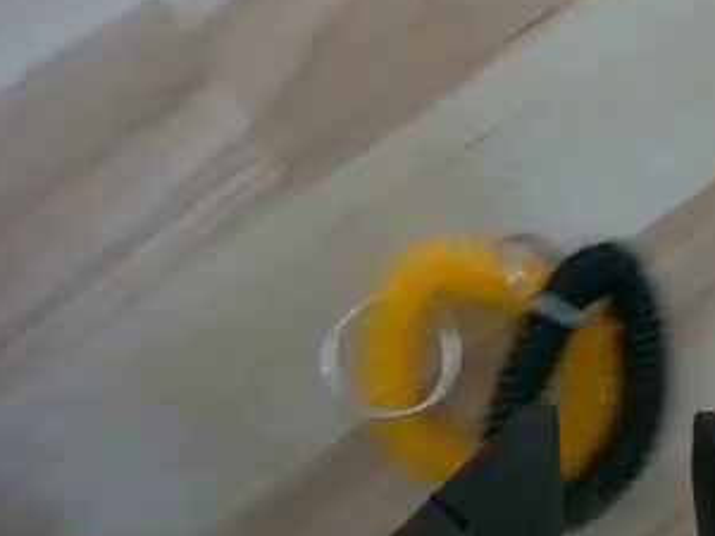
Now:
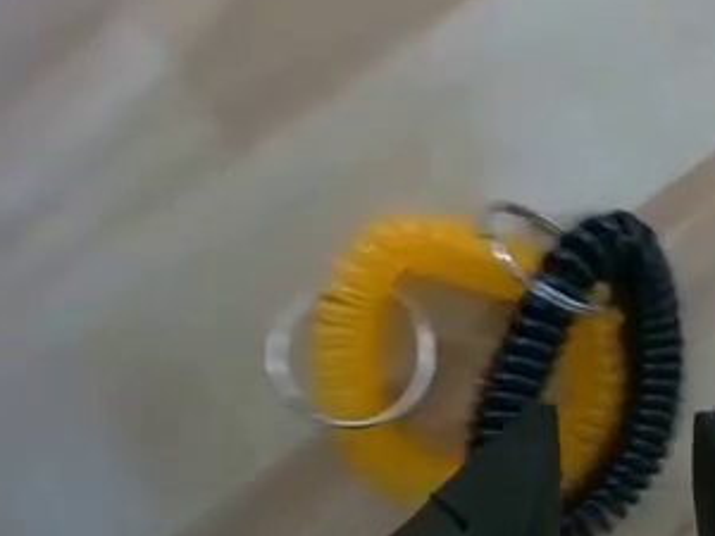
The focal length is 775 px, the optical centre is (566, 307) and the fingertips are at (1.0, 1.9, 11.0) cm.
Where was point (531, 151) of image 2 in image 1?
[542, 188]
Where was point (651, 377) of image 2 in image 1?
[639, 382]
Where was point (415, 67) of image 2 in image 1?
[446, 120]
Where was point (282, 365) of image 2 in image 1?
[332, 367]
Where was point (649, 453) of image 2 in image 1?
[641, 448]
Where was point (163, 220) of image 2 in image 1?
[237, 247]
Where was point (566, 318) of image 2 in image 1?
[565, 331]
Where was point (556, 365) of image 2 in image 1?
[557, 371]
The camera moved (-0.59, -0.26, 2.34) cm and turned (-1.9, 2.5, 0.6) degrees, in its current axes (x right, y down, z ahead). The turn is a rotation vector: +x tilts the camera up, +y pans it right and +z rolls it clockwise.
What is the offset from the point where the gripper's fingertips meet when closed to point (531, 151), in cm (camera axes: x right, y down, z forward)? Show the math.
Same point in image 1: (542, 188)
Lens distortion: small
Without the rotation = (542, 188) rotated by (1.9, -2.5, -0.6) degrees = (506, 162)
Disparity in x = 506 - 531 = -25 px
Pixels from centre = 506 - 566 = -60 px
Depth = (focal length * move right - pixels from centre * move ahead) / disparity = (775 * (-0.59) - (-60) * 2.34) / (-25) = (-457.25 - (-140.4)) / (-25) = -316.85 / (-25) = 12.7 cm
Right of the camera = (x - centre x) * depth / focal length = (531 - 566) * 12.7 / 775 = -0.6 cm
Down from the camera = (y - centre y) * depth / focal length = (151 - 307) * 12.7 / 775 = -2.6 cm
From the fingertips = (right, down, depth) - fingertips = (-0.6, -2.6, 12.7) - (1.0, 1.9, 11.0) = (-1.6, -4.5, 1.7) cm
Would the fingertips close on that exact spot? no
